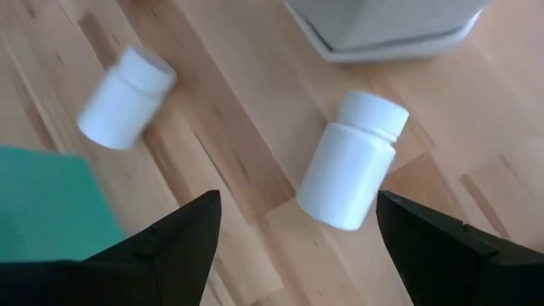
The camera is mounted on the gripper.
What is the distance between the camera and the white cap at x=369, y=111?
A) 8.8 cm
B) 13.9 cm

B)

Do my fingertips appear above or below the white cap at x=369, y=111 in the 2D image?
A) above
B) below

B)

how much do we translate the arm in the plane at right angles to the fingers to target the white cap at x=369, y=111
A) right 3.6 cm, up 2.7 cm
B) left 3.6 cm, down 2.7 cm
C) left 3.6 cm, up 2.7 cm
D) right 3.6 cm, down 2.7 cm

A)

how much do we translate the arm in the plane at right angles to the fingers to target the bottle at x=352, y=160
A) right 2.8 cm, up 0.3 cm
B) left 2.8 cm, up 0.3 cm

A)

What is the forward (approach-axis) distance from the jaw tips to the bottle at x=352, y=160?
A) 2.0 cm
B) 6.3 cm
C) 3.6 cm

C)

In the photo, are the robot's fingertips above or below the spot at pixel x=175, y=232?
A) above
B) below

A)

